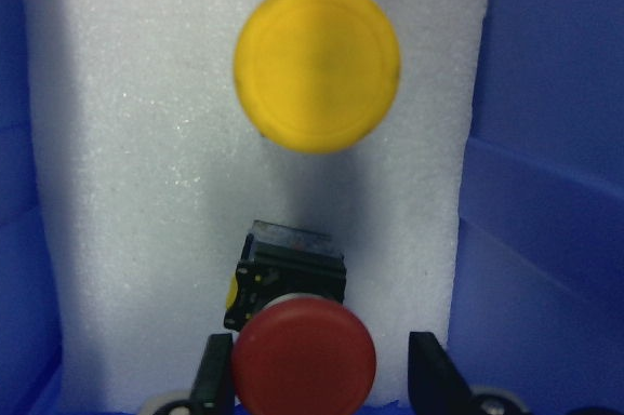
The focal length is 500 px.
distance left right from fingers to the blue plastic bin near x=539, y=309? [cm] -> Right: 6.7 centimeters.
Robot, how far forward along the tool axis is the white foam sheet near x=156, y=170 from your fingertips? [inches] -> 1.5 inches.
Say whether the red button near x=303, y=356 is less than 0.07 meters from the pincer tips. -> Yep.
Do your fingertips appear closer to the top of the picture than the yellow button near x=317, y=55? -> Nope.
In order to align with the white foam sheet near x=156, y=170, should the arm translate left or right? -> Left.
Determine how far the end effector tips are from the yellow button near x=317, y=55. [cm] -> 9.9 centimeters.
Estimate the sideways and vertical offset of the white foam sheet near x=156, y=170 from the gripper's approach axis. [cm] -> Left: 6.0 centimeters, up: 5.9 centimeters.
